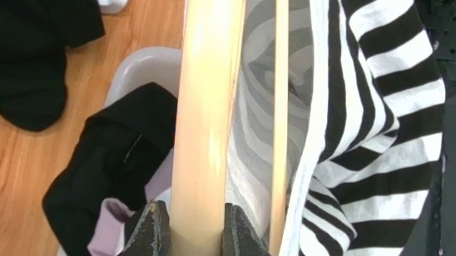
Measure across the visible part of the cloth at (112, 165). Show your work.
Actual span ≈ 16.6 cm
Edge pixels: (65, 251), (158, 85)
Span in pixels = √((158 − 65)² + (251 − 85)²) = 190 px
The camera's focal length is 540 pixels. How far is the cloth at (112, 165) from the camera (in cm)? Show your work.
Depth = focal length × actual span ÷ span in pixels = 540 × 16.6 ÷ 190 = 47.2 cm
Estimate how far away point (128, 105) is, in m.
0.47
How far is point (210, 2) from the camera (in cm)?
13.6
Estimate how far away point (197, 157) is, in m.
0.12
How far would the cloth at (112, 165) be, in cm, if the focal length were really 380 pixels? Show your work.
Depth = focal length × actual span ÷ span in pixels = 380 × 16.6 ÷ 190 = 33.2 cm
